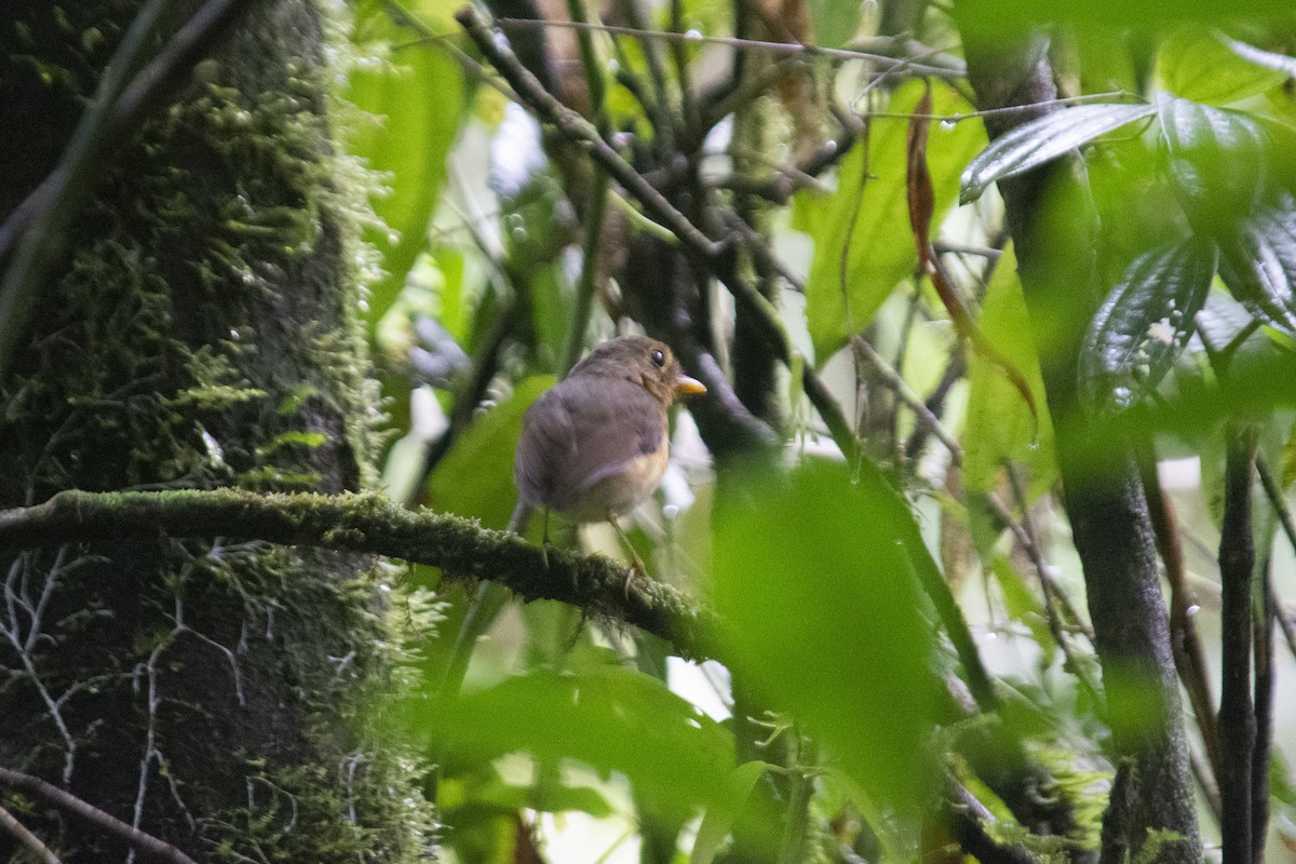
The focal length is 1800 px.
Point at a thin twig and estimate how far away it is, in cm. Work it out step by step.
Position in the image: (1182, 616)
Edge pixels: (1148, 453), (1218, 797)
Span in pixels = √((1218 - 1148)² + (797 - 453)²) = 351 px
Physical span ≈ 15.0 cm
Depth = focal length × physical span / span in pixels = 1800 × 15.0 / 351 = 76.9 cm
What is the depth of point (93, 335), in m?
0.789
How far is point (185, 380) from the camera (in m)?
0.797
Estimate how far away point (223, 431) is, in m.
0.797
